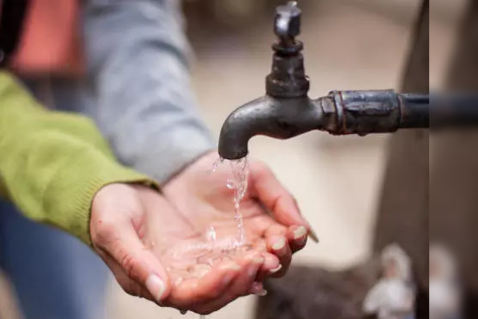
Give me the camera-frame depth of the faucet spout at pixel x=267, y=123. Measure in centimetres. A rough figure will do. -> 88 centimetres
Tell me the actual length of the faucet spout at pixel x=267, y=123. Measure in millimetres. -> 85 millimetres
